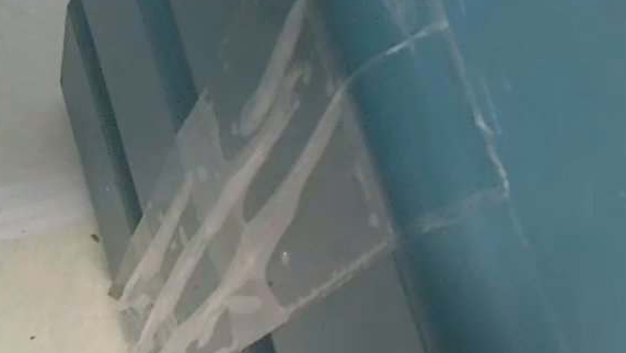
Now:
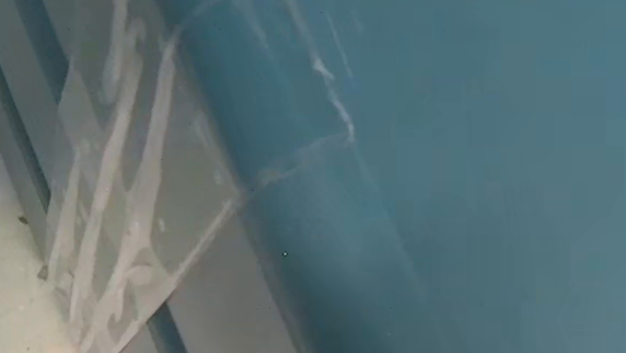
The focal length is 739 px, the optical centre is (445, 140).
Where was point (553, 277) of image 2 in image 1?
out of view
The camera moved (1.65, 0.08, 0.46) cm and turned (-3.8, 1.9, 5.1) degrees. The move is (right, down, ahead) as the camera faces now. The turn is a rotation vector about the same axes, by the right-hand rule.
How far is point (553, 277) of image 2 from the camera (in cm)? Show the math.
Match in image 1: out of view, so can't triangulate
Depth ≈ 10.7 cm
